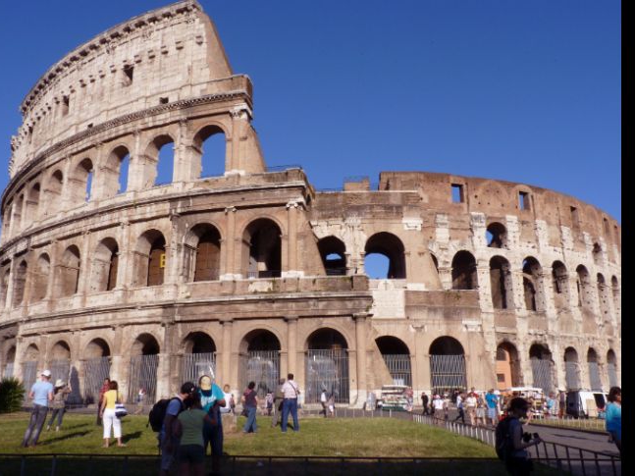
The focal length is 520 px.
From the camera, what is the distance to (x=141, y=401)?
1839cm

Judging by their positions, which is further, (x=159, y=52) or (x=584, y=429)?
(x=159, y=52)

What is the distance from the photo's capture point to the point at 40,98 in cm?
2924

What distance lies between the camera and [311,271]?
19.1m

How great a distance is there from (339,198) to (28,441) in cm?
1655

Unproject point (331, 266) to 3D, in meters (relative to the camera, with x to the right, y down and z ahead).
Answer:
(0.70, 1.46, 26.54)

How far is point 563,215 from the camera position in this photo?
97.1 ft

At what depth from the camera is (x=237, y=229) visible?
1983cm

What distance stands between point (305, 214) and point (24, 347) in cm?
1422

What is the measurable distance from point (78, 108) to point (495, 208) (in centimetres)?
2211

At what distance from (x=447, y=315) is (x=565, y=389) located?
9.34 m

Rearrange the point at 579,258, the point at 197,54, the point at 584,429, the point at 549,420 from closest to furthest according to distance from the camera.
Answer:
the point at 584,429 → the point at 549,420 → the point at 197,54 → the point at 579,258

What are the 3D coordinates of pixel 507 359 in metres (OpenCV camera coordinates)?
(9.58, 6.13, 26.22)

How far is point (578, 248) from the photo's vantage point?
29657 mm

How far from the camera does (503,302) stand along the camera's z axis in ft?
92.4

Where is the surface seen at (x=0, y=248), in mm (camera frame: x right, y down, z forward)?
(-17206, 586, 27565)

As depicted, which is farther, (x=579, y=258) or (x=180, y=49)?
(x=579, y=258)

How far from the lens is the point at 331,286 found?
18.6 m

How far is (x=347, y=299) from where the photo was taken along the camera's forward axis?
59.6 feet

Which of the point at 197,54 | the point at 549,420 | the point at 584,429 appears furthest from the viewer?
the point at 197,54

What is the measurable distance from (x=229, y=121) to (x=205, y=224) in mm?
4415

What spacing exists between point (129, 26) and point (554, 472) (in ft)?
82.9

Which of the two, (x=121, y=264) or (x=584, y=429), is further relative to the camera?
(x=121, y=264)
